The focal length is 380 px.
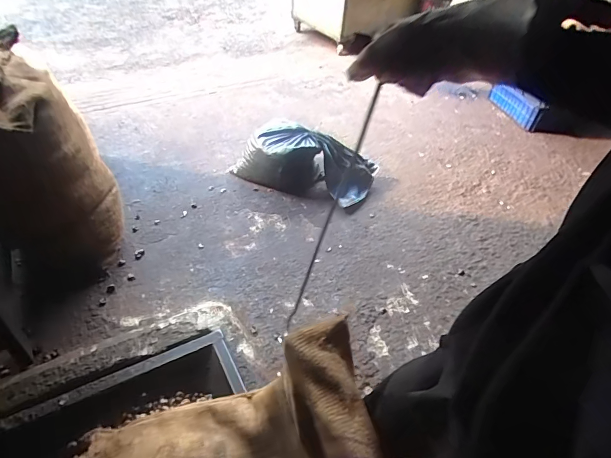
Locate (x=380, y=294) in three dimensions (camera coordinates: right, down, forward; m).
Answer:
(0.286, 0.253, 1.482)

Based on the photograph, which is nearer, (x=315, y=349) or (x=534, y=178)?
(x=315, y=349)

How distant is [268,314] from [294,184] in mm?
688

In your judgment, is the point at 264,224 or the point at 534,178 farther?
the point at 534,178

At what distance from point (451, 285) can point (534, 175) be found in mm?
862

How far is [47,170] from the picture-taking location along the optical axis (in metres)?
1.059

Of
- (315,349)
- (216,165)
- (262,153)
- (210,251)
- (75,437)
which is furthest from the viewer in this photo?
(216,165)

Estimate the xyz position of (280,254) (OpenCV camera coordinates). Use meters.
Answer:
(-0.106, 0.106, 1.569)

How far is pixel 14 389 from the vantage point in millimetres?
1029

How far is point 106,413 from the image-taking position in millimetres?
1072

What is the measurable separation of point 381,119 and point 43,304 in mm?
1832

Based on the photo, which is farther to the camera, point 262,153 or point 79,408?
point 262,153

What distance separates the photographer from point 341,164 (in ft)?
5.795

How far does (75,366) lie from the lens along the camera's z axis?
109.0 centimetres

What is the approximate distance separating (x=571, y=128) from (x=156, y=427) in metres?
2.426

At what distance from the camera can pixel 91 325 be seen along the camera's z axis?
1.251m

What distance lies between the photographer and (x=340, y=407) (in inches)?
27.12

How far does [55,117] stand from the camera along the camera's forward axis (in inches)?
42.68

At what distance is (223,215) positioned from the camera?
5.475 feet

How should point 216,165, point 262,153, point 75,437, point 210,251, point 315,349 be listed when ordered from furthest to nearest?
1. point 216,165
2. point 262,153
3. point 210,251
4. point 75,437
5. point 315,349

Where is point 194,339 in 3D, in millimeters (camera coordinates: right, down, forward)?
(-365, 363, 1225)

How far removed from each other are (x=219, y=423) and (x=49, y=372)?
0.519m

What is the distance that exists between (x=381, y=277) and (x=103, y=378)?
1.038 meters
